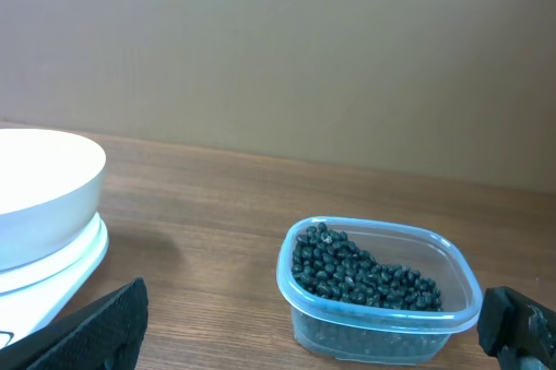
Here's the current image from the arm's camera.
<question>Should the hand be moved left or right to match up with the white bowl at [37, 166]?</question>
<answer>Left</answer>
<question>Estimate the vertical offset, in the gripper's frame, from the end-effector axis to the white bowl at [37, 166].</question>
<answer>71 mm down</answer>
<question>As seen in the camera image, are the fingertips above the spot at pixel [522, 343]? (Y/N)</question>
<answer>Y</answer>
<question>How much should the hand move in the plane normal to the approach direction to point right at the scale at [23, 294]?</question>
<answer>231 mm to the left / 128 mm down</answer>
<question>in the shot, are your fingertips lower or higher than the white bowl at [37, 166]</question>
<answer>Lower</answer>
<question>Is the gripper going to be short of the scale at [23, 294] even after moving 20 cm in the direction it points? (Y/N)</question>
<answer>N</answer>
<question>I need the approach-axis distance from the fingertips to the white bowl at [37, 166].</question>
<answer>253 mm</answer>
